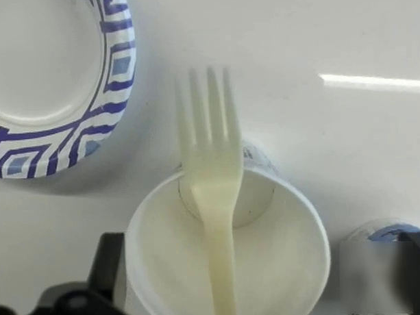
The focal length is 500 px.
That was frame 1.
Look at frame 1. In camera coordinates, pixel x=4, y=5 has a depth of 297 mm.
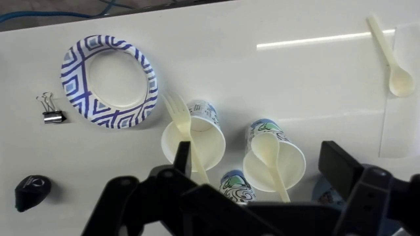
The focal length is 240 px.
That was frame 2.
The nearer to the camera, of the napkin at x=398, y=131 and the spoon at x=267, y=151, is the spoon.
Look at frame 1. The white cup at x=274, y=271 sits 257 mm from the camera.
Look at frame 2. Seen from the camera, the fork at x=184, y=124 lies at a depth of 302 mm.
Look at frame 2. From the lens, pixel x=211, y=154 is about 358 mm away.
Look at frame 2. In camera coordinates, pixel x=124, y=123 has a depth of 403 mm.
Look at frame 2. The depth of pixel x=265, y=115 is 428 mm.
